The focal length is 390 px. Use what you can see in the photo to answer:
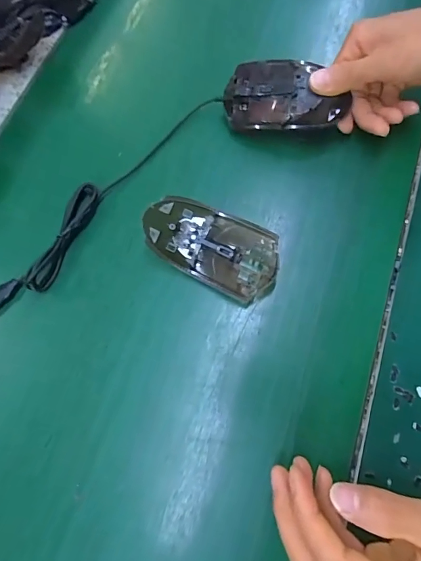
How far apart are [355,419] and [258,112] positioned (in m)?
0.270

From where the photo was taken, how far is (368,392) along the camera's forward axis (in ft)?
0.993

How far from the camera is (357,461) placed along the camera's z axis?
28.5 centimetres

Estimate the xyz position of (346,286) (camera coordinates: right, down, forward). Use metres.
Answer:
(0.115, 0.005, 0.323)

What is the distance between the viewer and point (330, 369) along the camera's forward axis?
0.302 m

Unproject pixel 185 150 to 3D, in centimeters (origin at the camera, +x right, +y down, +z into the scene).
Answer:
(-2.4, -12.6, 37.1)

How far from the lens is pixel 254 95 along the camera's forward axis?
33.6cm

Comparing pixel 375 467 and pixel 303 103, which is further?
pixel 303 103

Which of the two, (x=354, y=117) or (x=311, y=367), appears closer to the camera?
(x=311, y=367)

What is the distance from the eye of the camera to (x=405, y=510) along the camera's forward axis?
0.214 m

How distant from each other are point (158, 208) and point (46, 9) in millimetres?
297

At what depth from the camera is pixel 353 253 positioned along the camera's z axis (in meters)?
0.334

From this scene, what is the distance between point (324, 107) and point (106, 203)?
0.213 meters

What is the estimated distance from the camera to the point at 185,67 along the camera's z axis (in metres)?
0.437

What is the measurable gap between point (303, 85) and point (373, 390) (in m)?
0.257

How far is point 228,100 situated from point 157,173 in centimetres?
9.6

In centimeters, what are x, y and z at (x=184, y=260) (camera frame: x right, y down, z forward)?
(-2.2, -1.7, 32.9)

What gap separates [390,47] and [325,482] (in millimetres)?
326

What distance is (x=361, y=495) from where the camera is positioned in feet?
0.730

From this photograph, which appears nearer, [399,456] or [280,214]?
[399,456]

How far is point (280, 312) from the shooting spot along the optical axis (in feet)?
1.031
